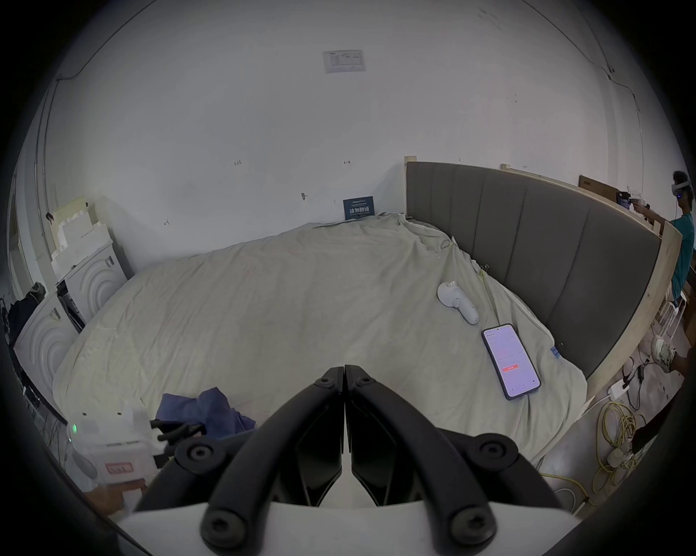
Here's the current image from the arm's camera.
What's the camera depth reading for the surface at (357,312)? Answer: 48.0 cm
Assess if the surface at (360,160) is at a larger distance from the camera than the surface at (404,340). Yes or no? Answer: yes
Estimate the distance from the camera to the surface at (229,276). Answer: 72.6 cm
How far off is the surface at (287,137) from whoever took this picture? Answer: 91.1 cm
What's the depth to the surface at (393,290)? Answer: 52.2 cm
